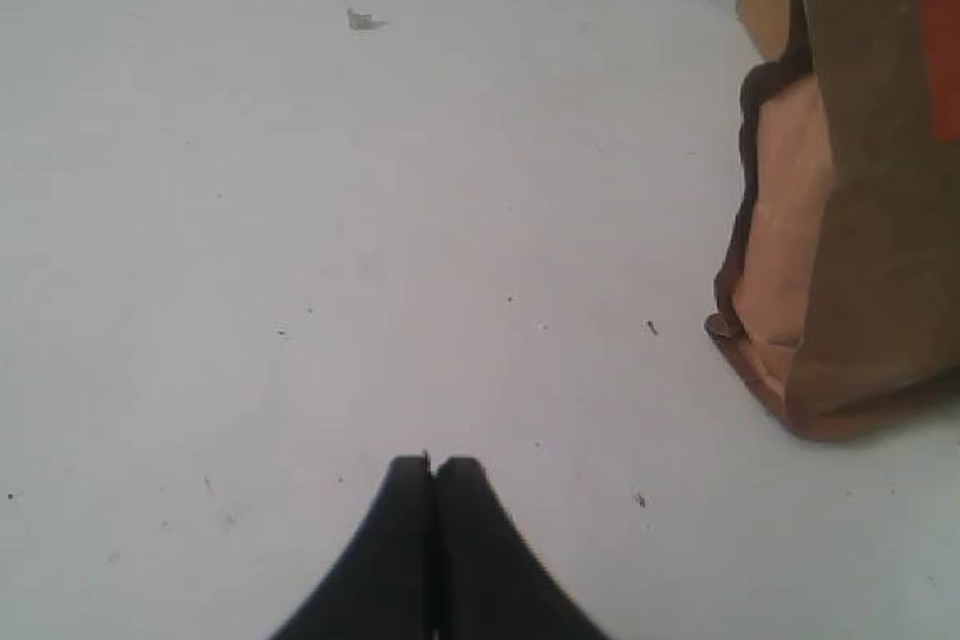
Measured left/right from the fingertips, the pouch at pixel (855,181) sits 108 mm right.
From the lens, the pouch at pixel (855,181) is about 213 mm away.
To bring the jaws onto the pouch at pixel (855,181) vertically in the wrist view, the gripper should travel 25 mm up.
